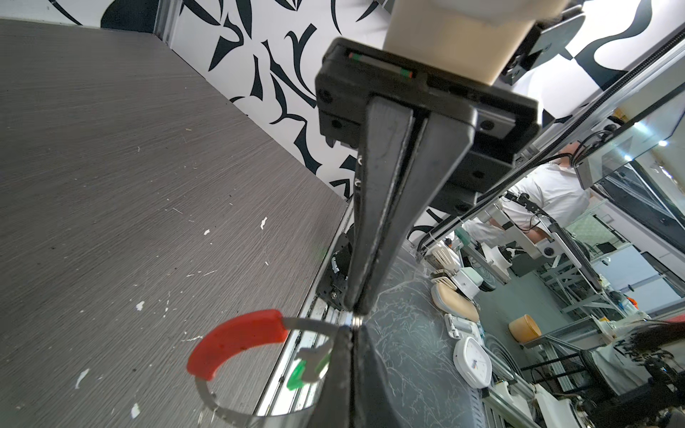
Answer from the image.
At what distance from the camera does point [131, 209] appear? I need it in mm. 362 mm
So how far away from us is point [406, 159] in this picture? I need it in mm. 98 mm
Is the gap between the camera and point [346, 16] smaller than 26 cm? nope
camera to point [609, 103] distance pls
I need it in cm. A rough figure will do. 55 cm
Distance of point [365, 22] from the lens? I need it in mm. 606 mm
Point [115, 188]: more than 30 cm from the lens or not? yep
